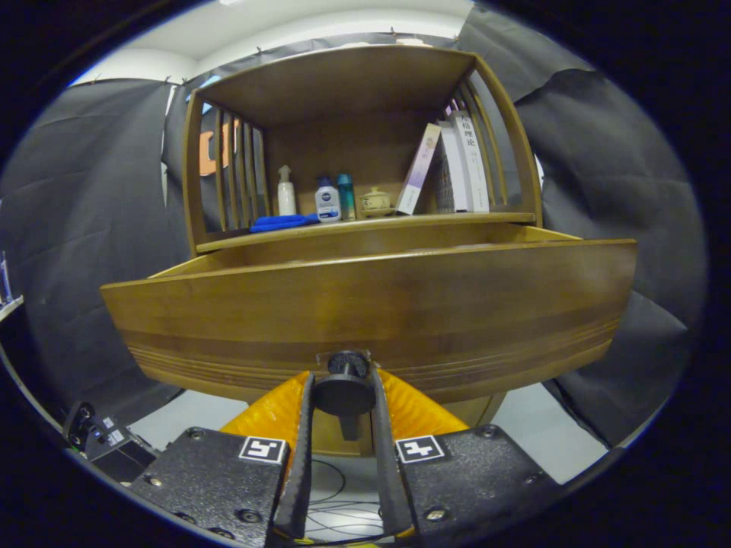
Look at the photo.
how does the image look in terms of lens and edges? fisheye view with dark rounded edges
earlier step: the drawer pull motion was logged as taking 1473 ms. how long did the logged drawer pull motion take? it took 1473 ms.
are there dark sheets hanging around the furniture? yes, dark sheets hang behind it and on both sides.
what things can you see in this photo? there's a wooden cabinet with an open drawer, some bottles, a small lidded pot, a blue cloth-like item, some books and a gripper.
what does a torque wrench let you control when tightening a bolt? how much torque is applied
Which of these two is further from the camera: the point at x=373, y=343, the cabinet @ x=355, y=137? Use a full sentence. Of the point at x=373, y=343 and the cabinet @ x=355, y=137, the more distant from the viewpoint is the cabinet @ x=355, y=137.
